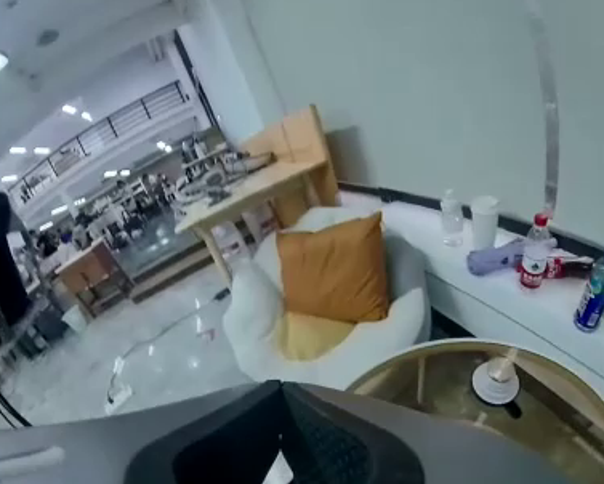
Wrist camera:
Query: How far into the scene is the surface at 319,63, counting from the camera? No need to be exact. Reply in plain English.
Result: It's about 122 cm away.
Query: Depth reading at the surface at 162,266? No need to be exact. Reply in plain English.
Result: It's about 249 cm away.
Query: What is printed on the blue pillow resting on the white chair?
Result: The pillow is plain orange-brown, not blue.
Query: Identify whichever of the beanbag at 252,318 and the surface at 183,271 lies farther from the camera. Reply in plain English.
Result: The surface at 183,271 lies farther out.
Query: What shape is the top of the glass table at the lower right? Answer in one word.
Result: Round
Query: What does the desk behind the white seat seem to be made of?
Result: It seems to be made of light-coloured wood.
